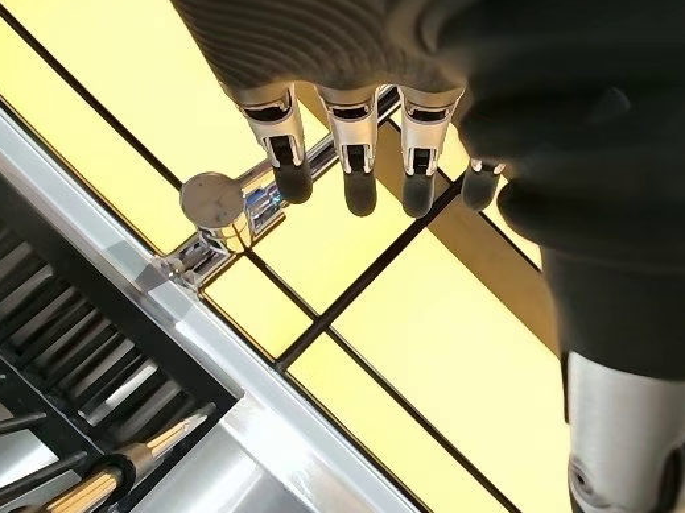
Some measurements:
Question: How far away does the spot at (574,34) sit from the point where this was shot (cm)?
Answer: 4.6cm

Question: Compute the norm of the vector from the spot at (635,267) to the spot at (591,383). I need it in cm.
Answer: 2.4cm

Question: camera to the spot at (343,45) distance pls
I need it in cm.
Answer: 7.2cm

Question: Please compute the straight-line distance between the spot at (574,34) and the spot at (578,430). I need it in cm.
Answer: 6.6cm

Question: How much distance separates the camera from the spot at (585,458) (cm)?
Answer: 7.3cm

Question: What distance is the spot at (635,267) from the camera at (cm)?
Answer: 5.3cm

Question: Let me know the depth of the spot at (630,310). I need it in cm.
Answer: 5.7cm

Question: Camera distance of the spot at (591,383) (cm)?
Answer: 6.6cm

